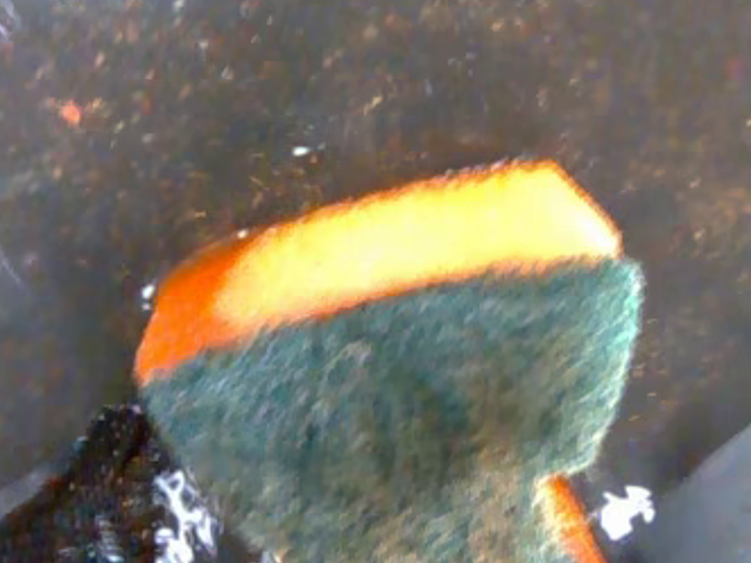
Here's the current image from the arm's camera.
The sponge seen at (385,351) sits 2.8 centimeters from the gripper's fingertips.
